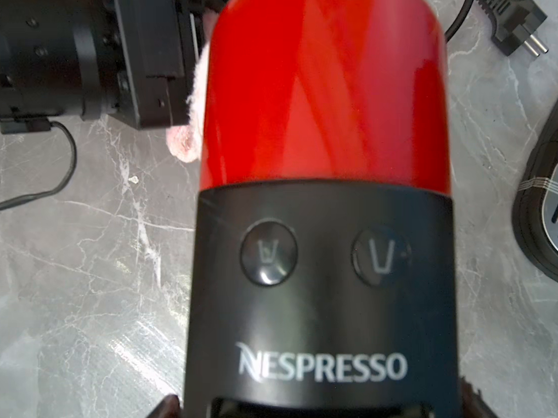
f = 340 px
### I'd like the distance from the camera to the red coffee machine @ (322, 238). Answer in cm. Reply in plain English.
Estimated at 7.6 centimetres.

### Tell me the distance from the viewpoint to the point at (246, 78). Answer in cm. Reply in plain English.
It's about 9.2 centimetres away.

### How far is the point at (260, 202) from me, looking through this camera in cm? Reply in plain English.
It's roughly 8.2 centimetres from the lens.

### What's the distance from my viewpoint to the point at (335, 148) in cm? Reply in plain English.
Close to 8.2 centimetres.

### Which has the lower depth value, the point at (74, 288) or the point at (420, 252)? Reply in plain English.
Pretty sure it's the point at (420, 252).

### Quick one: depth of the point at (399, 249) in cm? Reply in plain English.
Approximately 7.5 centimetres.

### What's the z-distance of the point at (272, 194) from the camera in cm? Reply in plain English.
Estimated at 8.1 centimetres.

